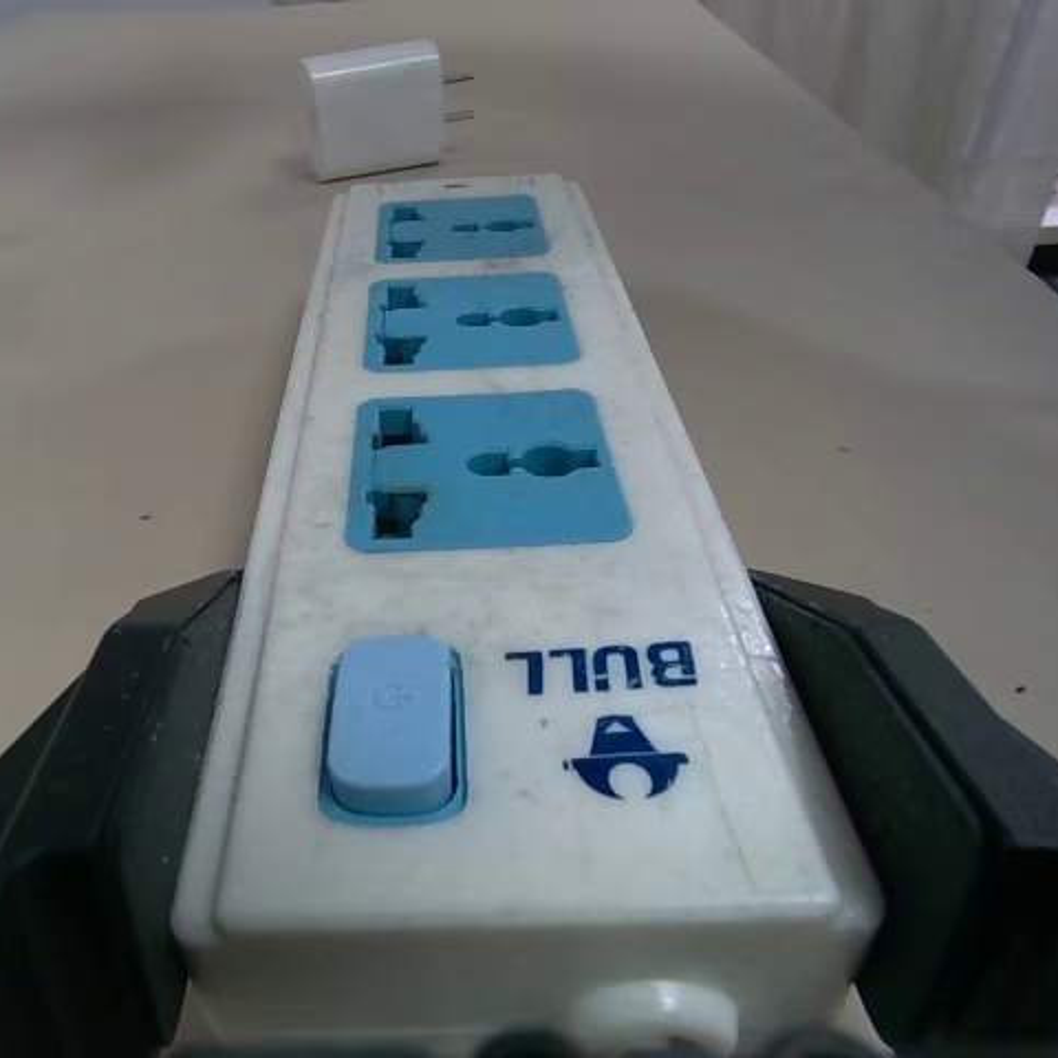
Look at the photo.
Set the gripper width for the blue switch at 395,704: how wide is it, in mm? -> 11 mm.
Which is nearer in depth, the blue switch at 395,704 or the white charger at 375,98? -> The blue switch.
